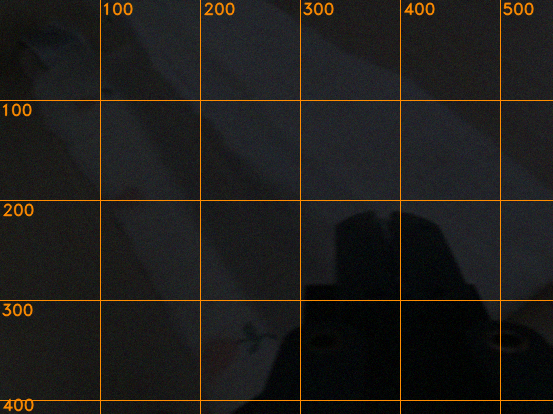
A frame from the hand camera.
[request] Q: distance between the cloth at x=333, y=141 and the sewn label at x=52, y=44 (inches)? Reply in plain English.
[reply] The actual distance between the cloth at x=333, y=141 and the sewn label at x=52, y=44 is close to 9.7 in.
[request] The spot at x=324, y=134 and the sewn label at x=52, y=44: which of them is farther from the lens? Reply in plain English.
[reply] Between the spot at x=324, y=134 and the sewn label at x=52, y=44, the one lying at greater depth is the sewn label at x=52, y=44.
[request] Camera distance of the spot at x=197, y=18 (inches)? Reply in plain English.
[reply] The spot at x=197, y=18 appears at a camera distance of 13.2 in.
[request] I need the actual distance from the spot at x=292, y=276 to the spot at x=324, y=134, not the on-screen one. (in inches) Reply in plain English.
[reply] The actual distance between the spot at x=292, y=276 and the spot at x=324, y=134 is close to 2.7 in.
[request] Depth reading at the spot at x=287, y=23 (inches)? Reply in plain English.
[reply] Measured from the camera, the spot at x=287, y=23 is 12.3 in away.
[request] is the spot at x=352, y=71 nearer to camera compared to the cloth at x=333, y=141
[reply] Nope
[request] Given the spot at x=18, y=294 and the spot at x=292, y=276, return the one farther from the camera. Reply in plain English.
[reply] Of the spot at x=18, y=294 and the spot at x=292, y=276, the camera is farther from the spot at x=18, y=294.
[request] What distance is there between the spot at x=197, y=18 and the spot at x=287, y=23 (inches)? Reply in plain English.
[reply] In the real scene, the spot at x=197, y=18 and the spot at x=287, y=23 are separated by 2.4 in, point to point.
